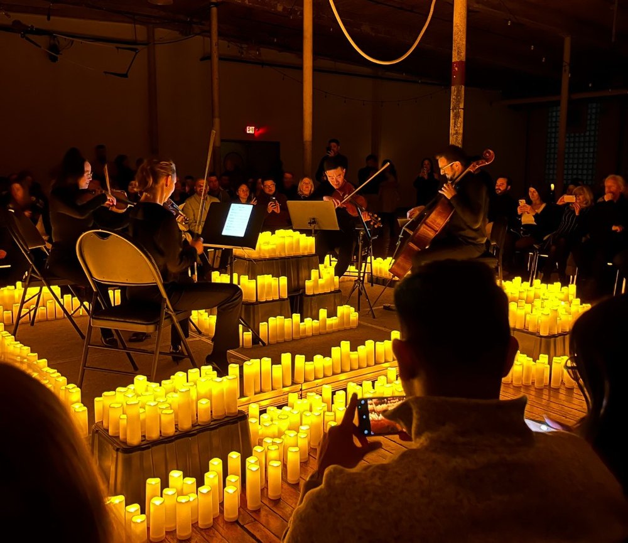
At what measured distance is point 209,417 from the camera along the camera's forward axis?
8.96 feet

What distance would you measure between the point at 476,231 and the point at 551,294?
731 millimetres

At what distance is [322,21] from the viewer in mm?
10250

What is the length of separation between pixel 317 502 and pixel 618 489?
52 centimetres

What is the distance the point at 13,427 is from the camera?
0.55m

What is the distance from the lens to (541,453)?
41.7 inches

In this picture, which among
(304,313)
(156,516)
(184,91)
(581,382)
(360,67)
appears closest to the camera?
(581,382)

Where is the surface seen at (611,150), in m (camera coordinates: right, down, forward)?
(6.89, -2.79, 14.93)

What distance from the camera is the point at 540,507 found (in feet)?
3.30

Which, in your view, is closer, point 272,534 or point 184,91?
point 272,534

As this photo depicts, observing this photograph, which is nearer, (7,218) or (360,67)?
(7,218)

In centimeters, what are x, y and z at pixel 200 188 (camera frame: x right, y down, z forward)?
(-131, -97, 748)

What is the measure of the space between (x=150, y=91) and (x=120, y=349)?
8.87 m

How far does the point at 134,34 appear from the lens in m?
10.9

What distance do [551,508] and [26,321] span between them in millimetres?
5050

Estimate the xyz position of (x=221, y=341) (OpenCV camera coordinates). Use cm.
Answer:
(-55, 42, 385)

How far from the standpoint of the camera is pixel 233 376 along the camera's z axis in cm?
284

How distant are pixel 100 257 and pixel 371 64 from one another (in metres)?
11.6

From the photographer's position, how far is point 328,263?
213 inches

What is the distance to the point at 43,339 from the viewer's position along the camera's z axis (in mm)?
4773

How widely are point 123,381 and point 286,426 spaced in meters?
1.33

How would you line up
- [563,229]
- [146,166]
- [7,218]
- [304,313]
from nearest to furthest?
[146,166]
[7,218]
[304,313]
[563,229]
